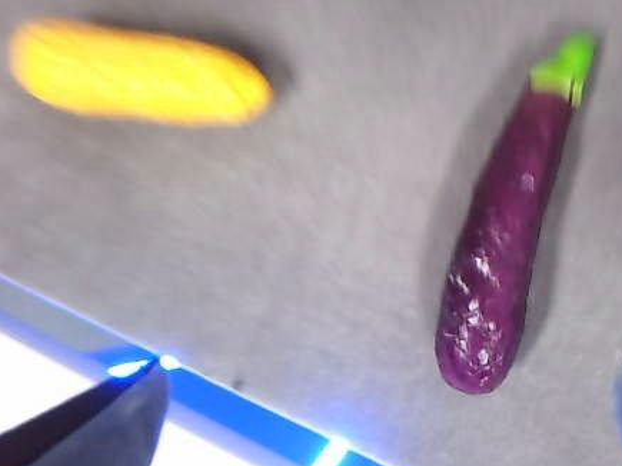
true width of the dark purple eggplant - 34mm
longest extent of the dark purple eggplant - 163mm
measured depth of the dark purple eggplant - 289mm
